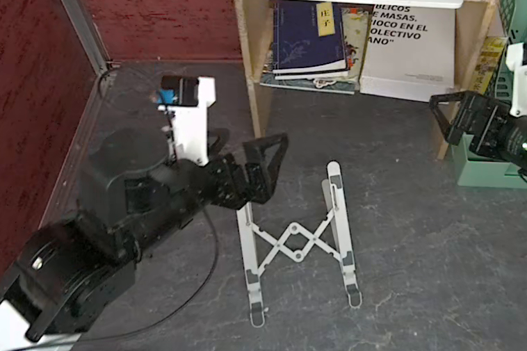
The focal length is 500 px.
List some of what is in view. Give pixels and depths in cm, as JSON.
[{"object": "dark blue book", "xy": [308, 35], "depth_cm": 95.0}, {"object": "stack of books under blue", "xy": [317, 46], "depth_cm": 92.3}]
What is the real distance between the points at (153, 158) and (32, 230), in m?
0.752
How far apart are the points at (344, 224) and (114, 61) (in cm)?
74.2
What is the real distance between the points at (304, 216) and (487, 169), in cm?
36.8
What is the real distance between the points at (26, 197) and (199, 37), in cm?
50.6
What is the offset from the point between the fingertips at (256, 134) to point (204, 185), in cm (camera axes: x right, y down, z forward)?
-4.0, 4.7, -9.9
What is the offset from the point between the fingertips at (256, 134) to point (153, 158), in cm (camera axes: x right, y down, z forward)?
-6.0, 1.1, -19.5
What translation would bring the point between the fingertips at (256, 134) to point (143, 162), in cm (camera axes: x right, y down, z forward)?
-6.7, 1.3, -19.9
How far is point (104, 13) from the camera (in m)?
1.158
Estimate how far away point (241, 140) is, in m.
1.087
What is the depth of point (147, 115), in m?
1.128
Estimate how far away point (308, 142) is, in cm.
109.0
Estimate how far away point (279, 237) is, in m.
0.875
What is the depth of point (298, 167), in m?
1.046
